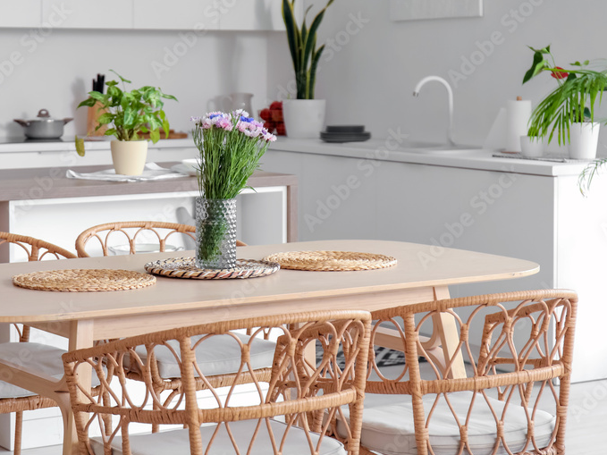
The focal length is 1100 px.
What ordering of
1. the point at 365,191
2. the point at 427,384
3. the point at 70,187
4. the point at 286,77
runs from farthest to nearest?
the point at 286,77
the point at 365,191
the point at 70,187
the point at 427,384

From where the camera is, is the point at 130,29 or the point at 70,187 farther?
the point at 130,29

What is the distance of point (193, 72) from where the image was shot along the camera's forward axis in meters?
6.78

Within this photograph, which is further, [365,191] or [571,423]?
[365,191]

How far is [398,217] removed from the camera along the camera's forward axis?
5.19m

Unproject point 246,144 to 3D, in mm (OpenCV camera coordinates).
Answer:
(-131, -190, 2515)

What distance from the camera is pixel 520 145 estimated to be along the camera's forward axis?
16.2 ft

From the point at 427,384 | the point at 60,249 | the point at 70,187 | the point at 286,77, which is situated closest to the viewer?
the point at 427,384

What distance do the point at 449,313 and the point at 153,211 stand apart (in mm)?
1920

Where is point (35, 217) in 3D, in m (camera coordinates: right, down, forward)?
(-0.94, -0.03, 3.81)

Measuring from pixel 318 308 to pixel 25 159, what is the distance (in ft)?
11.7

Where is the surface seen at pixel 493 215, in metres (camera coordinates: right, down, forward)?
(0.80, -0.05, 4.66)

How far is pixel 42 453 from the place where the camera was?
3540mm

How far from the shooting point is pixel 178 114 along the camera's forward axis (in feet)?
22.1

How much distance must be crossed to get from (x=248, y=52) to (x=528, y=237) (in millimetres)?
2981

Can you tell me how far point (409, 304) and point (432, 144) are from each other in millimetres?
3493

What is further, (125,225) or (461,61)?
(461,61)

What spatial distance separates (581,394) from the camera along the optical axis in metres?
4.40

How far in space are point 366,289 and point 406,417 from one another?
288mm

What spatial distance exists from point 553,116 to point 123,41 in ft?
9.65

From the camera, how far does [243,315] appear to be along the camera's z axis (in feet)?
7.95

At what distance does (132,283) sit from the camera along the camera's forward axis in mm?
2391

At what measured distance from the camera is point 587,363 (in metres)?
4.56
